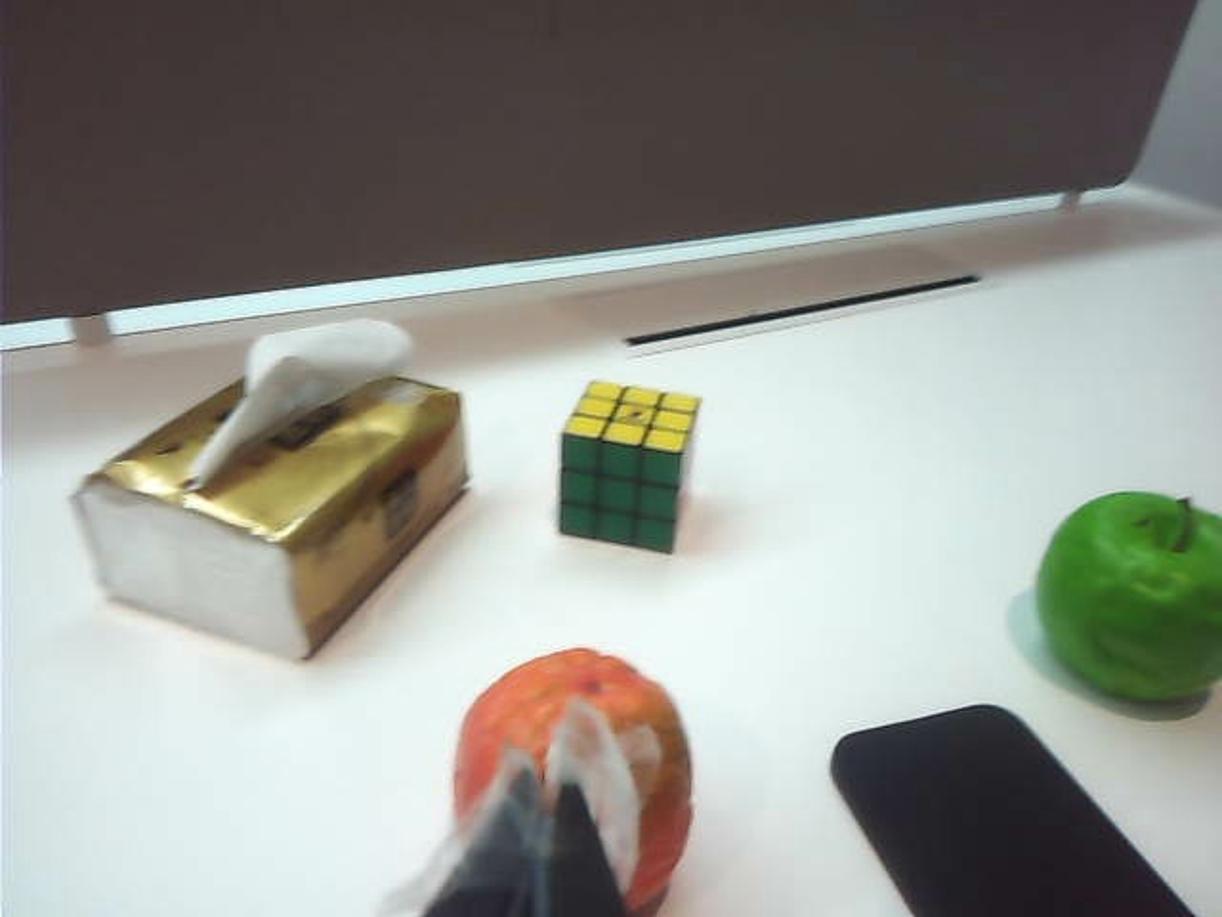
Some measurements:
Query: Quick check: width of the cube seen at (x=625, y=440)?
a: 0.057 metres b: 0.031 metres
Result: a: 0.057 metres
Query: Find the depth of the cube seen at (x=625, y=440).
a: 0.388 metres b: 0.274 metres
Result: a: 0.388 metres
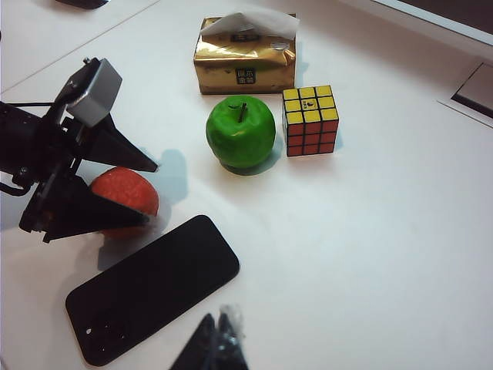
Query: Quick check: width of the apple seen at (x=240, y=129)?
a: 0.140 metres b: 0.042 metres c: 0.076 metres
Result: c: 0.076 metres
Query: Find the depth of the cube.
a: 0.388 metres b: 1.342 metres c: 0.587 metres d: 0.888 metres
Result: a: 0.388 metres
